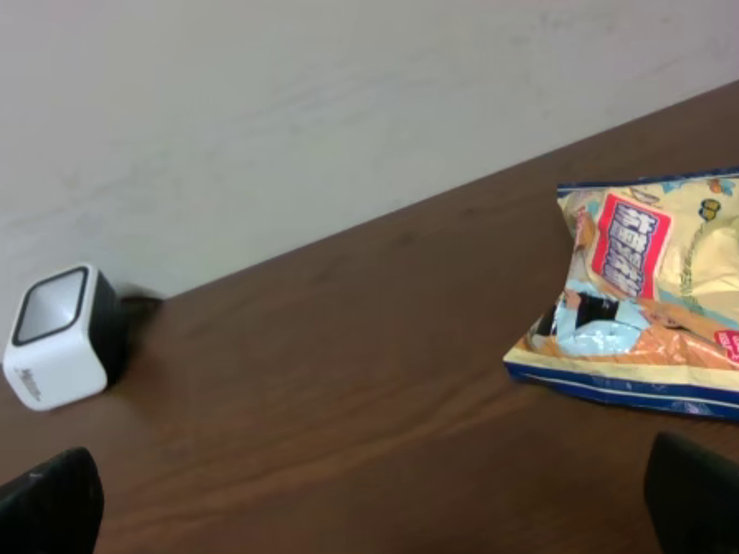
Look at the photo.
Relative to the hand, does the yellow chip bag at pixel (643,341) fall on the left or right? Right.
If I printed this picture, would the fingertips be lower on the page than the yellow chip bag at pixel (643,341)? Yes.
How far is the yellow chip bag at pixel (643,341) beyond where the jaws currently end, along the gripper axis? 15.6 centimeters.
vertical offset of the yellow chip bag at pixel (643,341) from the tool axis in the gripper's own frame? Down by 5.7 centimeters.
